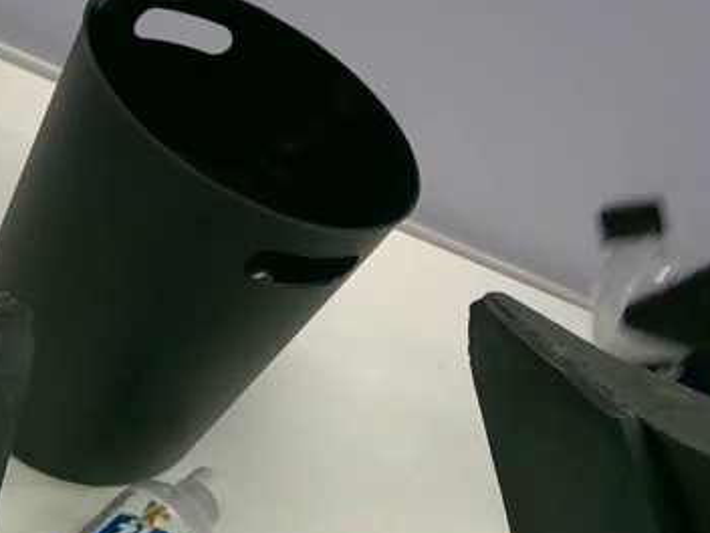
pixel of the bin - (x=196, y=249)
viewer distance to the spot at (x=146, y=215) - 13.1 inches
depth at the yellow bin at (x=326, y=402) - No yellow bin visible
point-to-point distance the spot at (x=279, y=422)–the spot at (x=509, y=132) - 17.1 inches
